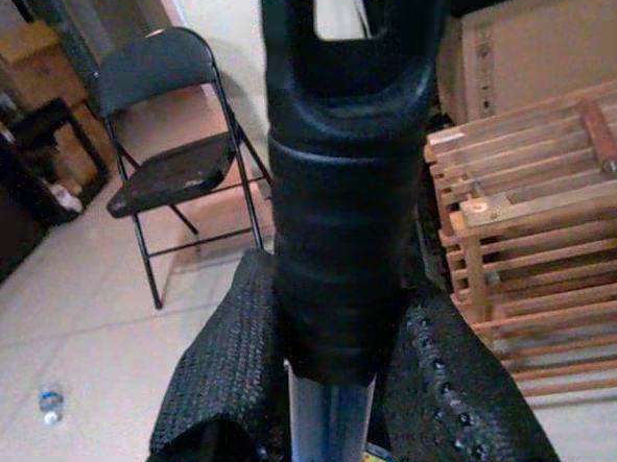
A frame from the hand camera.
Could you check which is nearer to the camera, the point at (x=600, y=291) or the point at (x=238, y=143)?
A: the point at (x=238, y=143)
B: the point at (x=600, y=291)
B
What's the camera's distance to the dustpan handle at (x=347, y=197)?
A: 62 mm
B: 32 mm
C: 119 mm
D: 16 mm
A
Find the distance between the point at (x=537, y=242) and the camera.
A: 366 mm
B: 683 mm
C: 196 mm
B
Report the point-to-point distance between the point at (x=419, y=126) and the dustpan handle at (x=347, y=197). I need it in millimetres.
15 mm
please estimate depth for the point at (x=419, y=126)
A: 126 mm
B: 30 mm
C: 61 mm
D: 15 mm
C
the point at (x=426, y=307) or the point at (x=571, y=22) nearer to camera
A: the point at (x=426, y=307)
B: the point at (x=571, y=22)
A
